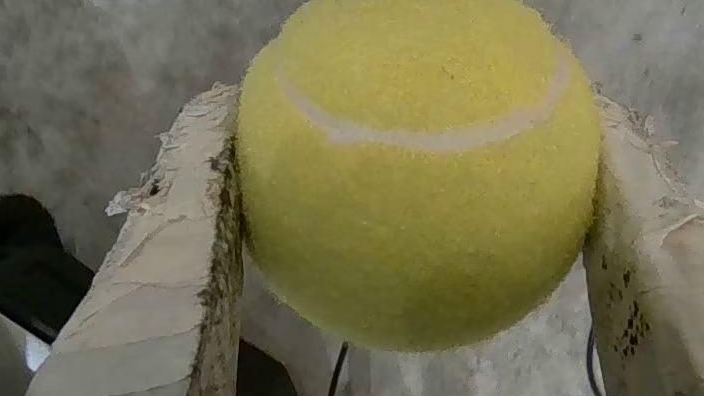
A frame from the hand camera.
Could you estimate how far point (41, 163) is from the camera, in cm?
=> 58.8 centimeters
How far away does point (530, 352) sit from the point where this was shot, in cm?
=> 60.8 centimeters
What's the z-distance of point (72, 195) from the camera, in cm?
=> 59.4 centimeters
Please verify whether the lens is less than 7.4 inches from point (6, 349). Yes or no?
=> no
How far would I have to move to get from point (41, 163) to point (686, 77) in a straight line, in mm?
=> 572 millimeters
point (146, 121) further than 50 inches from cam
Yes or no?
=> no
